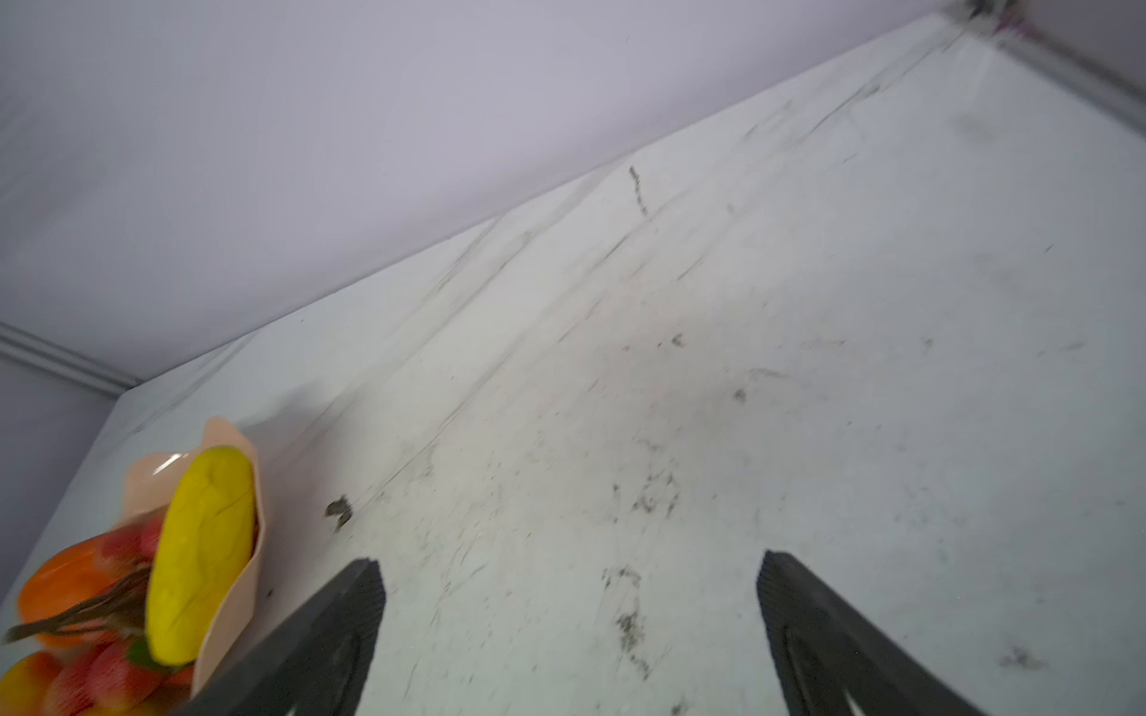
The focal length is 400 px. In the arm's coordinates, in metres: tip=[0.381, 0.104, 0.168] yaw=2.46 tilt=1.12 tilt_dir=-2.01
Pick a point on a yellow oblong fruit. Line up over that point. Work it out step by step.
Yellow oblong fruit: at (209, 528)
Going straight down, the gripper lands at: (691, 608)
Gap right in the image ≈ -0.271 m
Gap up in the image ≈ 0.043 m
Image right, in the arm's axes = (cos(yaw), sin(yaw)) = (cos(2.46), sin(2.46)) = (-0.777, 0.630)
Image up, in the arm's axes = (-sin(yaw), cos(yaw)) = (-0.630, -0.777)
Move = gap right × image right + gap up × image up = -0.271 × (-0.777, 0.630) + 0.043 × (-0.630, -0.777) = (0.183, -0.204) m
Target = tip + move = (0.381, 0.104) + (0.183, -0.204) = (0.564, -0.100) m
Length of the move = √(0.183² + (-0.204)²) = 0.274 m
Lined up already (within 0.02 m)? 0.274 ≥ 0.02, so no
